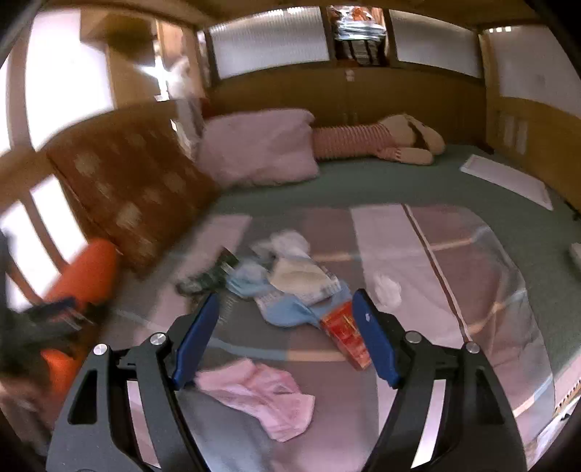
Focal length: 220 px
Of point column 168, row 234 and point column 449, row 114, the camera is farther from point column 449, row 114.
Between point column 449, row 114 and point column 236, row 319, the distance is 157.9 cm.
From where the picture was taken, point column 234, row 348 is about 30.0 cm away.
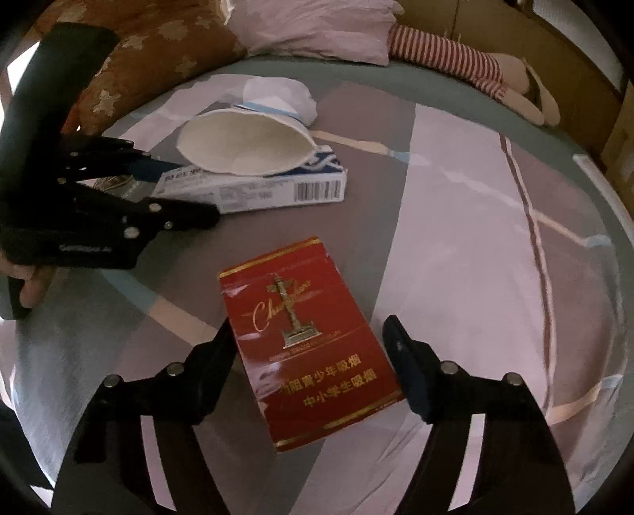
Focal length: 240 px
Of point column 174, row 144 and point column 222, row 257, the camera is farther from point column 174, row 144.
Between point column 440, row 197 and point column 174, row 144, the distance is 27.5 cm.
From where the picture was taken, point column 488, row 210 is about 17.7 cm away.
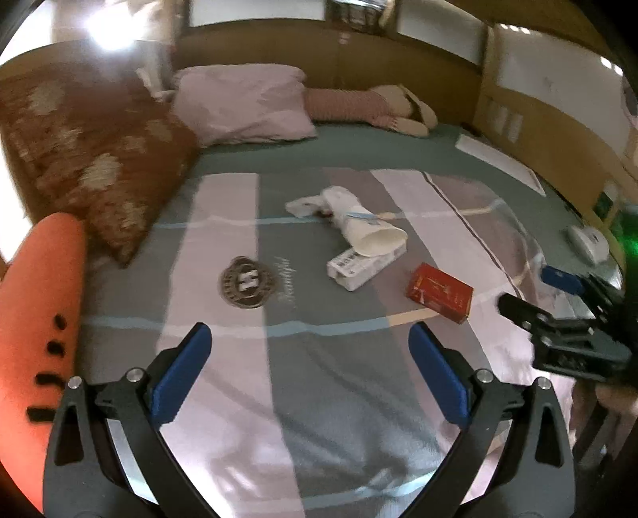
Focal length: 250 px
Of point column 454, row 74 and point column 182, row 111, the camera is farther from point column 454, row 74.
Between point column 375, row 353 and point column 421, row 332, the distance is 17.4 cm.
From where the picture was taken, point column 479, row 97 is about 112.8 cm away.
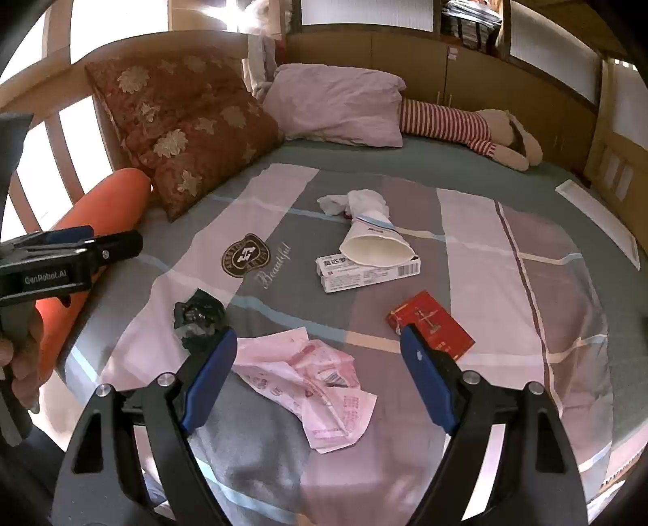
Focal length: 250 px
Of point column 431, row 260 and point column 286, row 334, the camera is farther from point column 431, row 260.
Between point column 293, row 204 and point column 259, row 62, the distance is 88.1 cm.
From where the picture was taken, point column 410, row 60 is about 85.3 cm away.
